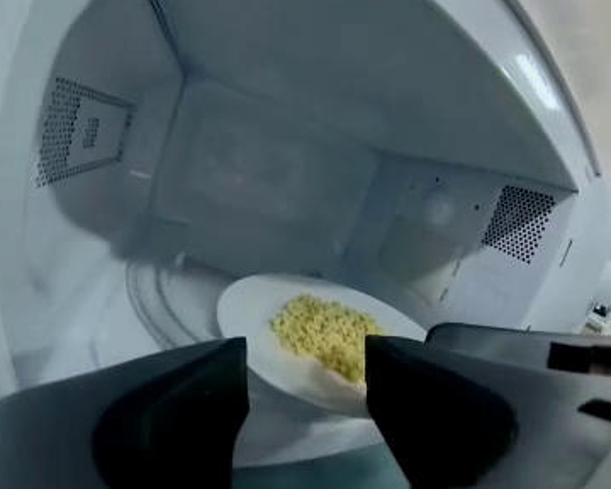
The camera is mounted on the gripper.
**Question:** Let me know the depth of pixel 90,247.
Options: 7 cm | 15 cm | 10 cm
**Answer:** 15 cm

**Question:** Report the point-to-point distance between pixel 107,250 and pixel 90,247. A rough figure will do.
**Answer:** 2 cm

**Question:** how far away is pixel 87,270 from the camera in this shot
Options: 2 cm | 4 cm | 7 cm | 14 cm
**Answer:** 14 cm

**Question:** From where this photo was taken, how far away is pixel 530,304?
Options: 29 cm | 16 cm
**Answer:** 16 cm

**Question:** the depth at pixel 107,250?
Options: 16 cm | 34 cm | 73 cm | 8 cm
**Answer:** 16 cm

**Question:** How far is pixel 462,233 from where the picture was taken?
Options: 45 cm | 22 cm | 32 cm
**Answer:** 22 cm

